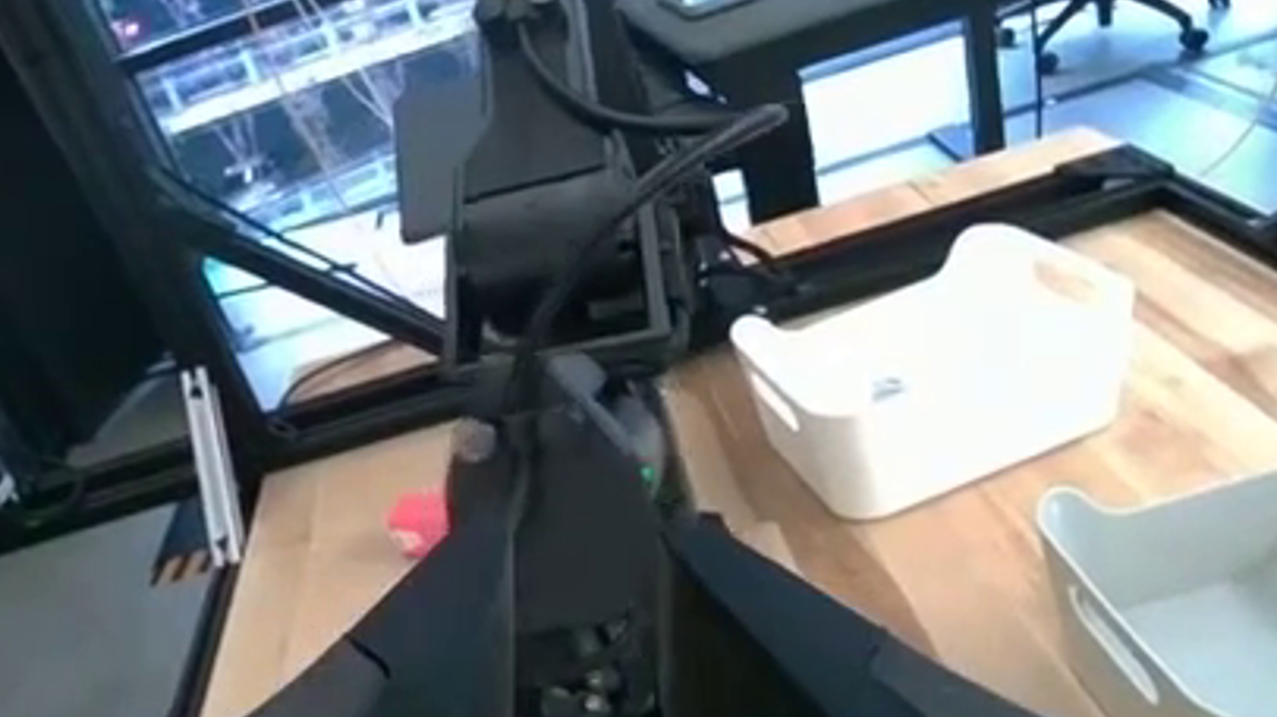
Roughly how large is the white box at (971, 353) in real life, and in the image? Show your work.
Physical size: about 20.7 cm
Endpoints: (770, 434), (1132, 290)
Size in pixels = sqrt((1132 - 770)^2 + (434 - 290)^2) = 390 px
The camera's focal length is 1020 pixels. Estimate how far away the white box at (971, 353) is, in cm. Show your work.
Depth = focal length * physical size / size in pixels = 1020 * 20.7 / 390 = 54.1 cm
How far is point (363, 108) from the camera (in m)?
3.623
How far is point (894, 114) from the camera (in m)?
3.144
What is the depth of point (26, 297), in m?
2.648
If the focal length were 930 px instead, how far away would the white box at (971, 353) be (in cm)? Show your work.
Depth = focal length * physical size / size in pixels = 930 * 20.7 / 390 = 49.4 cm
